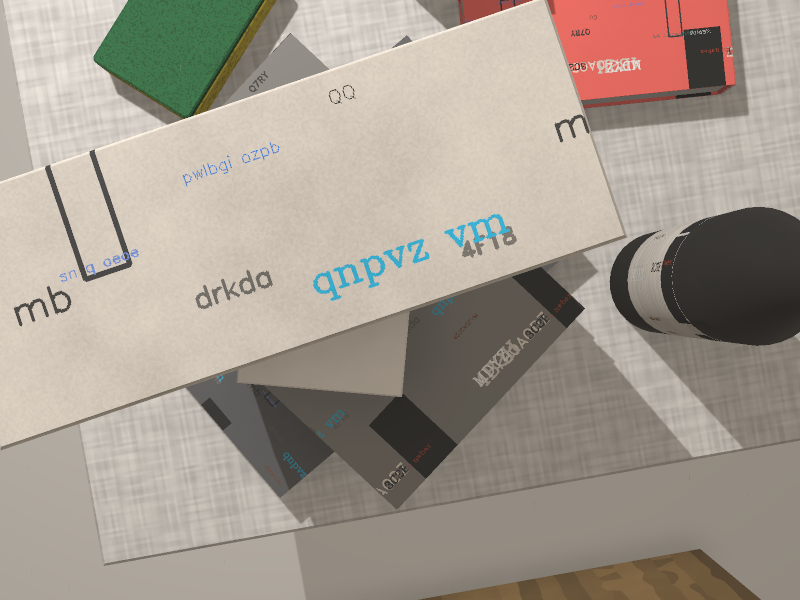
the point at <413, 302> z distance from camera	7.7 inches.
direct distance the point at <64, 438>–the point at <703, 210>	35.4 inches.
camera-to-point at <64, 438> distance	43.6 inches.
